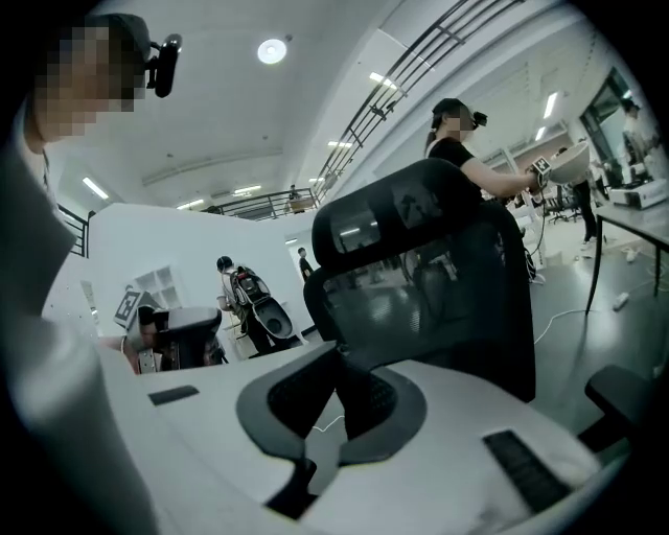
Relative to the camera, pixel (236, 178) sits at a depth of 214.3in.
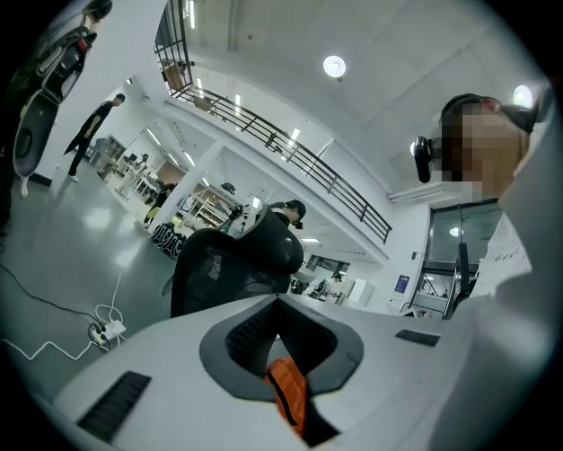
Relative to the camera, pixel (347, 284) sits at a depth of 147.0in.
